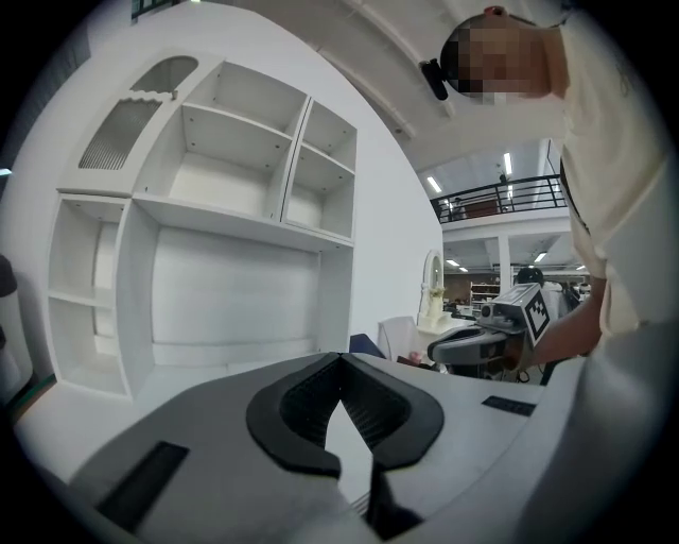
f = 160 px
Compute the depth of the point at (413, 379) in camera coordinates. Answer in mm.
Roughly 63 mm
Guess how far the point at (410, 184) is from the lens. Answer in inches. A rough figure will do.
Roughly 60 in
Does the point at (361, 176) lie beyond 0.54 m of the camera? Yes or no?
Yes
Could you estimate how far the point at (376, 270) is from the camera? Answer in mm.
Roughly 1079 mm
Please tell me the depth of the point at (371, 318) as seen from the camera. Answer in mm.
Roughly 1052 mm
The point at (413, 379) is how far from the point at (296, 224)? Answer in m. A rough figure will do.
Roughly 0.48 m
